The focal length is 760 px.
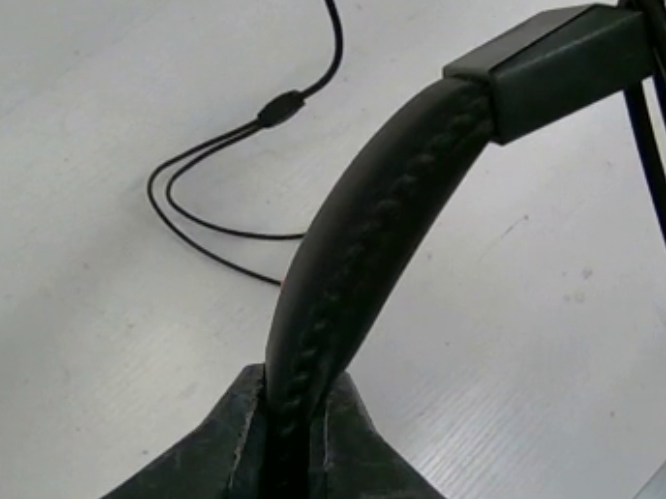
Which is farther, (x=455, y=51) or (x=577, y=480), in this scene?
(x=455, y=51)

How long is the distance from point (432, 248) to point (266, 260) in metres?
0.09

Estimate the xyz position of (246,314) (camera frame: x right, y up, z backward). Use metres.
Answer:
(-0.046, -0.035, -0.401)

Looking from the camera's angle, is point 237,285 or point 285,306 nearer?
point 285,306

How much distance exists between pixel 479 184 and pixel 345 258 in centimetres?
34.8

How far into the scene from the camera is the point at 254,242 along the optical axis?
0.41m

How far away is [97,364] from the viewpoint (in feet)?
1.25

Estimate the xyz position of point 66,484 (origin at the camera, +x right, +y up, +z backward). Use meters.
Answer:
(-0.130, -0.115, -0.363)

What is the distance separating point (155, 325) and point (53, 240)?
6.9 cm

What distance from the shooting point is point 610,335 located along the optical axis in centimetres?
43.6

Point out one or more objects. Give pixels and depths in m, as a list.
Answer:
- headband (372, 207): 0.110 m

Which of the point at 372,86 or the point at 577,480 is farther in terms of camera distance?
the point at 372,86

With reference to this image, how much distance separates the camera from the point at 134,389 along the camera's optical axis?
0.38m

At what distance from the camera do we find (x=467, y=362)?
41.7cm

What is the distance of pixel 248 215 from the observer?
0.42 meters

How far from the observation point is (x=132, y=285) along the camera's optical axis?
39.4 centimetres

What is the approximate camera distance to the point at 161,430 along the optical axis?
14.88 inches
